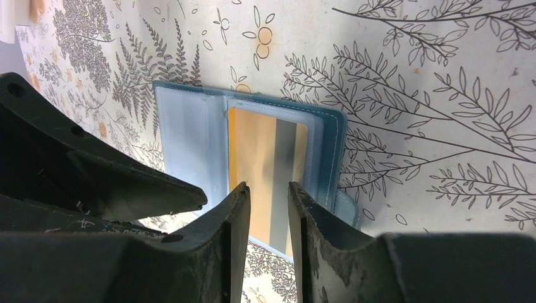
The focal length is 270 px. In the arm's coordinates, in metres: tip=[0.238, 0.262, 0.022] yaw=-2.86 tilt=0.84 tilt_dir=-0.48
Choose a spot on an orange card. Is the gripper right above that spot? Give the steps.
Orange card: at (259, 161)
Spot straight below the gripper: (279, 182)
Offset right in the image ≈ -0.015 m
Offset up in the image ≈ 0.010 m
Image right, in the arm's axes = (cos(yaw), sin(yaw)) = (cos(-2.86), sin(-2.86)) = (-0.961, -0.278)
Image up, in the arm's axes = (-sin(yaw), cos(yaw)) = (0.278, -0.961)
Move = offset right · image right + offset up · image up = -0.015 · (-0.961, -0.278) + 0.010 · (0.278, -0.961) = (0.017, -0.005) m
Target = tip + move = (0.238, 0.262) + (0.017, -0.005) = (0.255, 0.257) m
Length of the move = √(0.017² + (-0.005)²) = 0.018 m
Lined up (within 0.02 m)? 0.018 < 0.02, so yes
